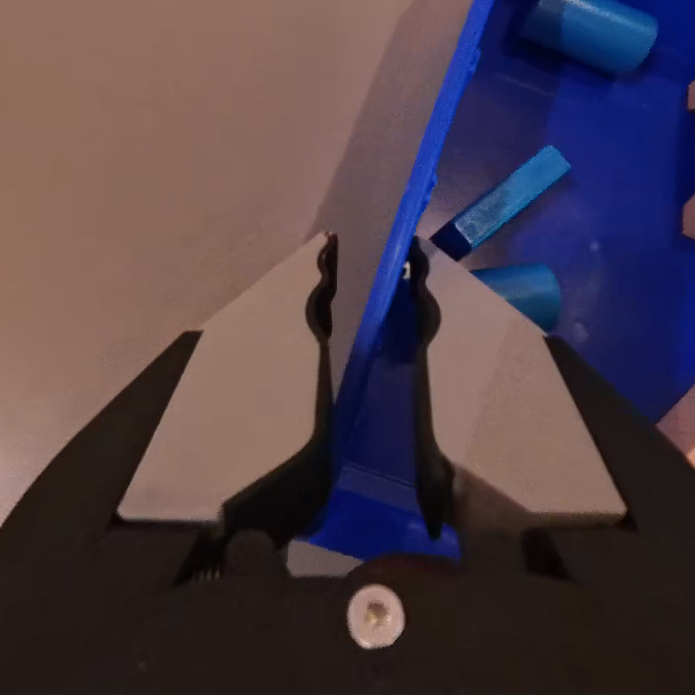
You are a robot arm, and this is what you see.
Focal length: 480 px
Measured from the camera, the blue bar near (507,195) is 19 centimeters away.
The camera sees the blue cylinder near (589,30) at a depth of 20 centimeters.
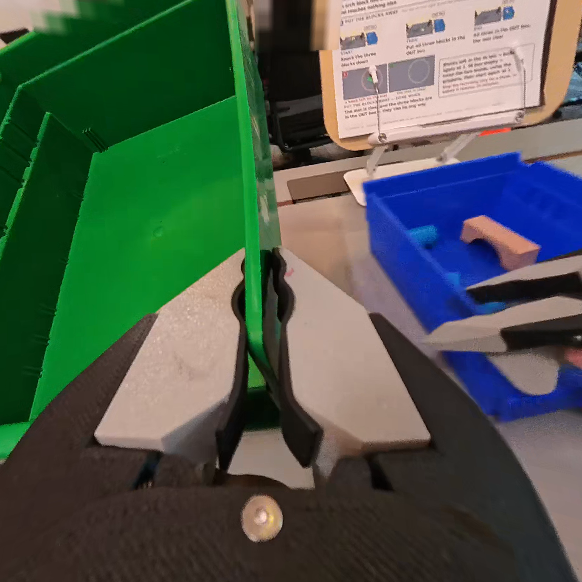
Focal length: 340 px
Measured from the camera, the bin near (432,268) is 32 centimeters away.
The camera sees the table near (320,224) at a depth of 58 centimeters.
